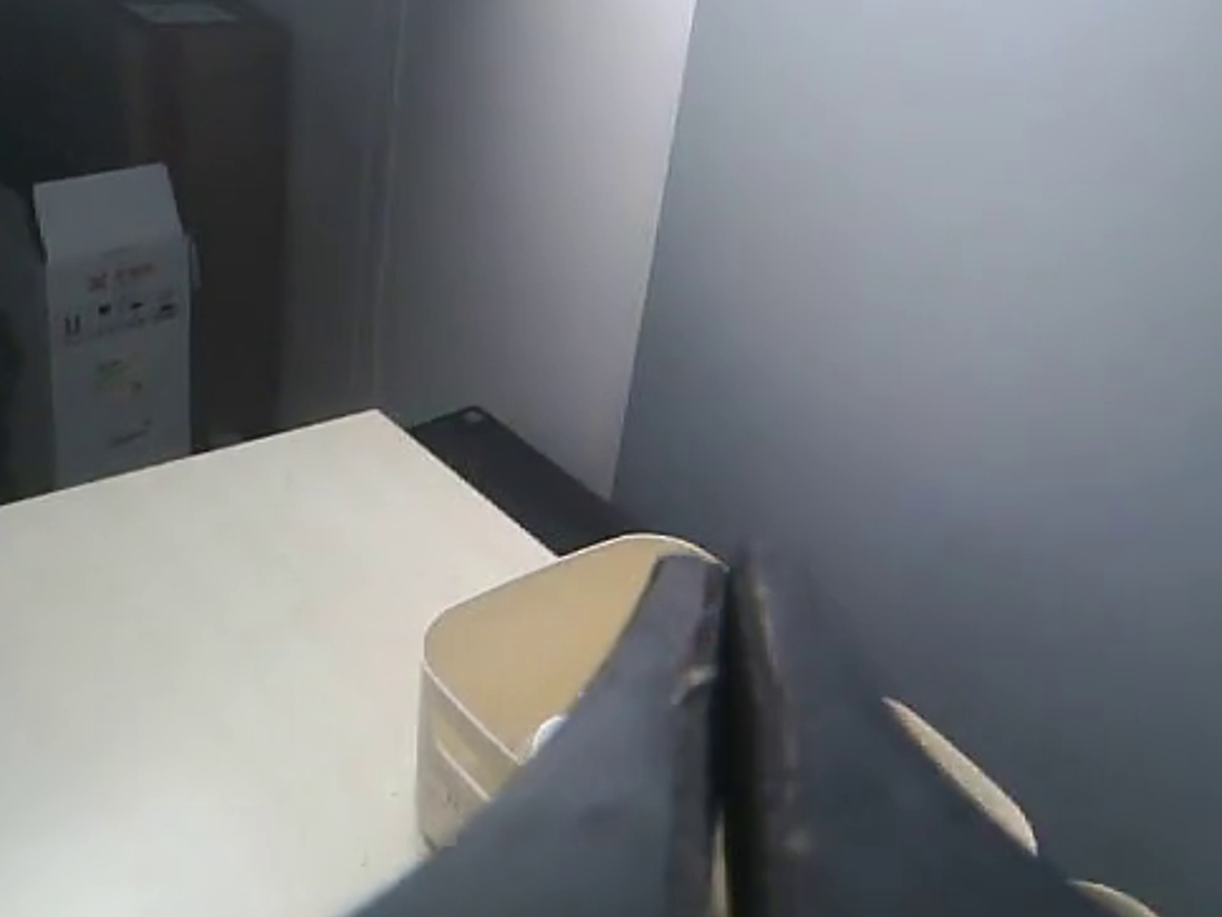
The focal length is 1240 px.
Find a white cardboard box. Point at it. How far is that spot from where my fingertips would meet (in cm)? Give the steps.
Where the fingertips would meet: pixel (730, 640), depth ≈ 12.0 cm
White cardboard box: pixel (109, 324), depth ≈ 195.9 cm
Forward = object depth - fingertip depth = 195.9 - 12.0 = 183.9 cm
Right of the fingertips ≈ -97.8 cm
Down from the fingertips ≈ -0.9 cm
Straight-line distance = sqrt(forward^2 + right^2 + down^2) = sqrt(183.9^2 + (-97.8)^2 + (-0.9)^2) = 208.3 cm
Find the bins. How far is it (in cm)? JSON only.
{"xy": [501, 640], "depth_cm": 89.0}
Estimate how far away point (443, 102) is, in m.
1.72
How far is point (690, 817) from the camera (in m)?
0.07
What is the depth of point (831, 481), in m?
1.31
